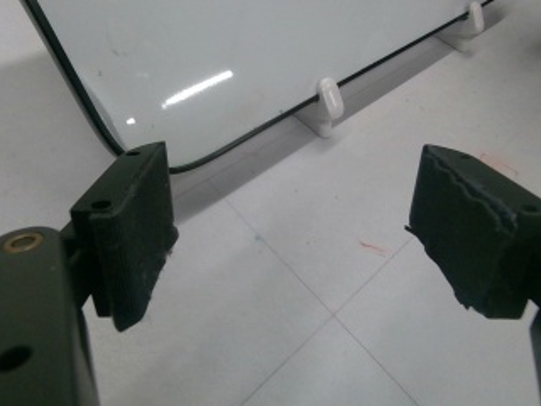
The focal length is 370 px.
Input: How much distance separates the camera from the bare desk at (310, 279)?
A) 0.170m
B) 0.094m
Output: A
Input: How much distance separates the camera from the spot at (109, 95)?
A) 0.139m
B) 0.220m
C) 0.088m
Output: A
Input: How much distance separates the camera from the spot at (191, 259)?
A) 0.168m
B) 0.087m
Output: A
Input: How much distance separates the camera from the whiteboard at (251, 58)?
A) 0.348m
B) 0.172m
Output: B
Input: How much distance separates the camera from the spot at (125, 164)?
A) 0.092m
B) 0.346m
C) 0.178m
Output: A
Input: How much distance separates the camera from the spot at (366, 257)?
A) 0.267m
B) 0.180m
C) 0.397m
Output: B
